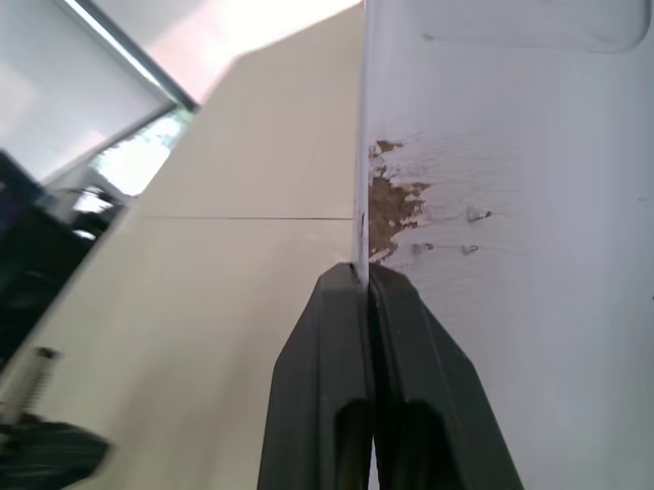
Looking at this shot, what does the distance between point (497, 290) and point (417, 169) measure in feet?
0.15

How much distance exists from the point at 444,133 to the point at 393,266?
5.0cm

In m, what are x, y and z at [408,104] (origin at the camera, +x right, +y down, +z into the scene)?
(0.028, -0.046, 0.132)

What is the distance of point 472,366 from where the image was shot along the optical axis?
0.07 meters

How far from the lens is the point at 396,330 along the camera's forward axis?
0.07 m

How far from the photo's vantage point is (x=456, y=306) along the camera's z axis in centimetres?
11.9

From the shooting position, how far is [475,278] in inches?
4.84

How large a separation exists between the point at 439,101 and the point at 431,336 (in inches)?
3.80

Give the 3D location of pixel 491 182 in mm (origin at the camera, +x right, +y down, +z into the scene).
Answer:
(56, -21, 134)

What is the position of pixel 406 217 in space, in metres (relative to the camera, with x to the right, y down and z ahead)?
(0.025, -0.008, 0.121)

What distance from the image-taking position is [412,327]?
6.8cm

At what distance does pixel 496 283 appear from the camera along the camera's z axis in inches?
4.93

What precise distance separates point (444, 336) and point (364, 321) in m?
0.01

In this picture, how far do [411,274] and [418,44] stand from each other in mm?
81

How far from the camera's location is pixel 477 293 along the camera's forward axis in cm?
12.2

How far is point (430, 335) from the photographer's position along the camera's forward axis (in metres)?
0.07

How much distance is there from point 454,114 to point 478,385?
0.332 ft

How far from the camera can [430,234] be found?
0.399ft
